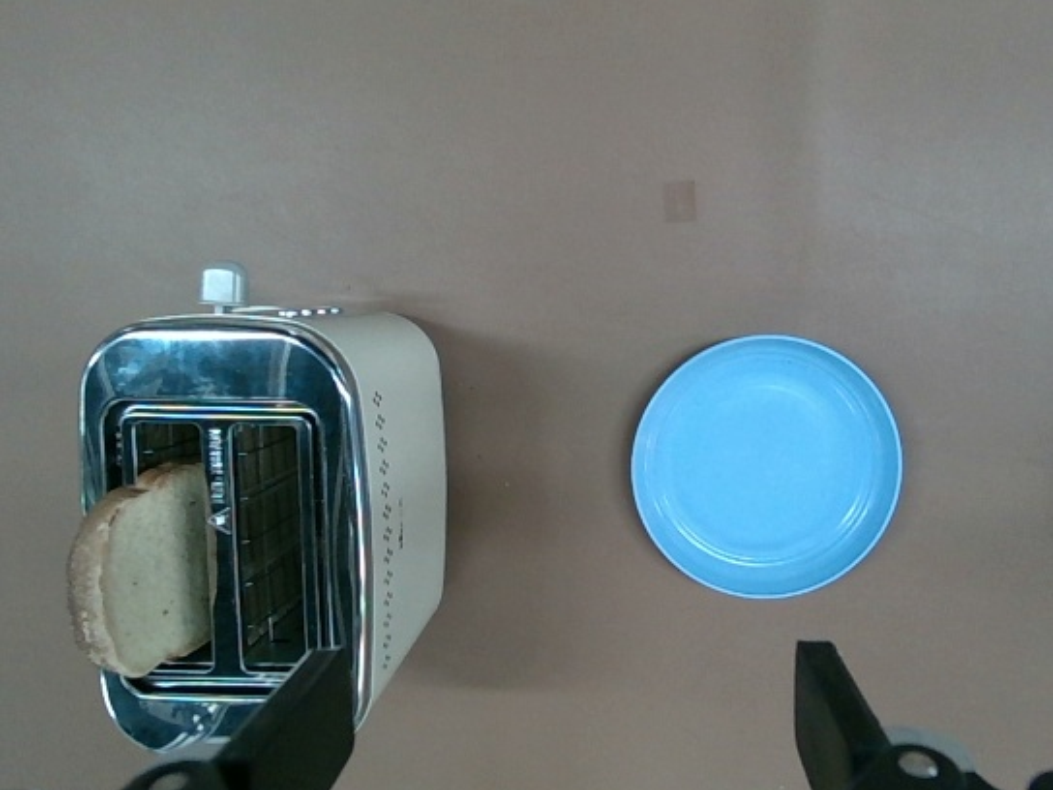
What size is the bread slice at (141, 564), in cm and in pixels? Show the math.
Actual size ≈ 10.0 cm
Endpoints: (141, 477), (141, 674)
Size in pixels = 674 - 477 = 197 px
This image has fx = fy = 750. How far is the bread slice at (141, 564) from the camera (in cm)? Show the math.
Depth = focal length × actual size / size in pixels = 750 × 10.0 / 197 = 38.1 cm
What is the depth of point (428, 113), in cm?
54.5
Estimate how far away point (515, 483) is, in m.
0.577
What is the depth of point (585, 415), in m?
0.570
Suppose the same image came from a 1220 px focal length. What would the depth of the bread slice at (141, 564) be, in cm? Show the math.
Depth = focal length × actual size / size in pixels = 1220 × 10.0 / 197 = 61.9 cm
